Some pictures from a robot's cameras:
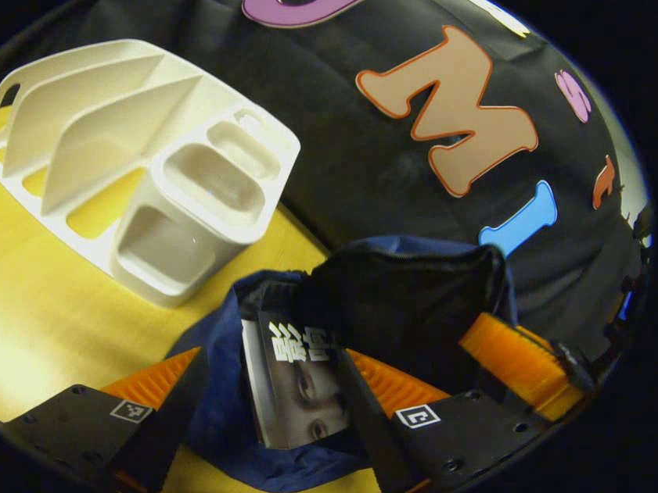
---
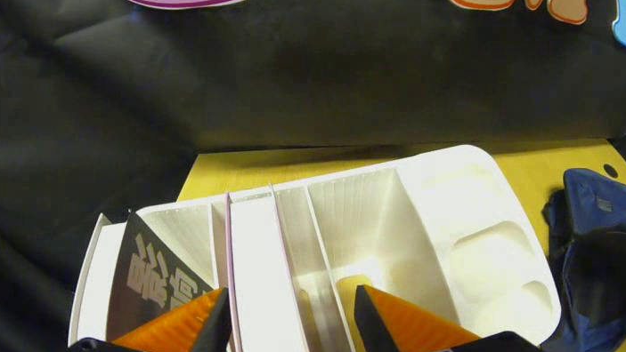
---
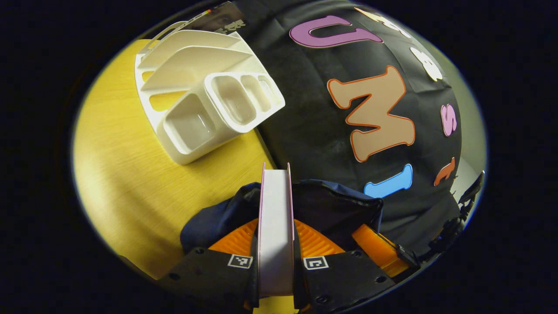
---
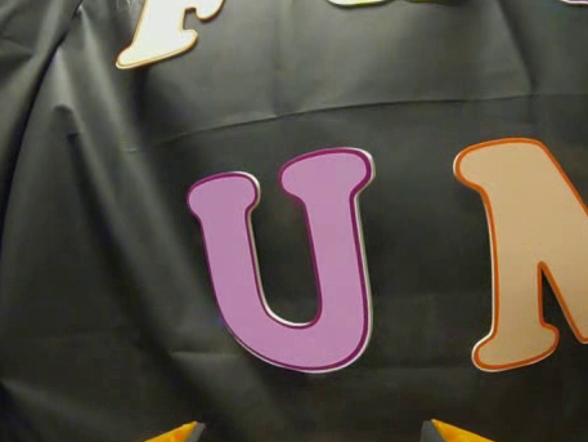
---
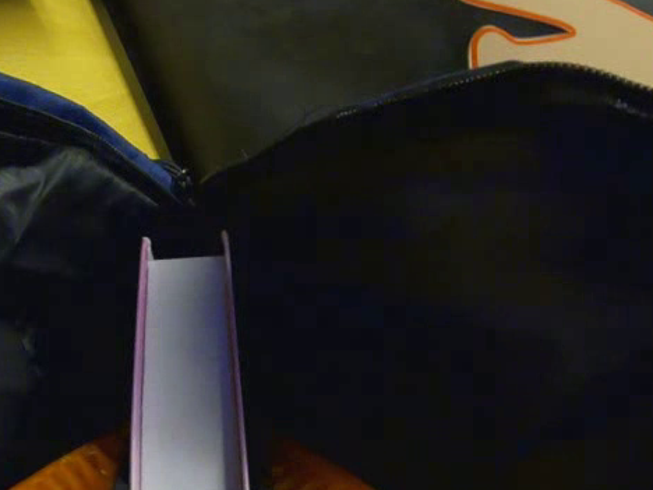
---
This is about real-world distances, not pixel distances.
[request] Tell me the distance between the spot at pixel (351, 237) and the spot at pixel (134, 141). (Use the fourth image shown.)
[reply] 446 mm.
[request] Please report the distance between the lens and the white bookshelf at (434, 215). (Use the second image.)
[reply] 211 mm.
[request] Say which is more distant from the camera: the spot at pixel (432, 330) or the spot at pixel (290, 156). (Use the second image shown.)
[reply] The spot at pixel (290, 156).
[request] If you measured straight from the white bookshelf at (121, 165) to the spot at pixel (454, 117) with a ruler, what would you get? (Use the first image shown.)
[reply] 539 mm.
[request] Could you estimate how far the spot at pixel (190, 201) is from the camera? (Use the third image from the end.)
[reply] 177 mm.
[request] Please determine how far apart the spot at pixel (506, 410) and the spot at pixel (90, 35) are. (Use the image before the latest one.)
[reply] 1127 mm.
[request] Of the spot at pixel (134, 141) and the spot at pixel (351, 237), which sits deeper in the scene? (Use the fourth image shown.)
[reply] The spot at pixel (134, 141).
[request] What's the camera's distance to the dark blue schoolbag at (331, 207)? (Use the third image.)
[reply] 195 mm.
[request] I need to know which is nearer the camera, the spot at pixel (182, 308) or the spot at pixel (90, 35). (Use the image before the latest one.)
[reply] The spot at pixel (182, 308).
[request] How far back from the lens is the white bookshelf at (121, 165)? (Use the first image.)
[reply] 226 mm.
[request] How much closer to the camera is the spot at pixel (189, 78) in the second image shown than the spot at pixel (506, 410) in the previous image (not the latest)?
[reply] 115 mm.
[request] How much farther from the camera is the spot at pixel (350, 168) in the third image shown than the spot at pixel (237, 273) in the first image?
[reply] 178 mm.
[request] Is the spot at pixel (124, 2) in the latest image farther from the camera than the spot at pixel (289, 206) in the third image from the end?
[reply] Yes.
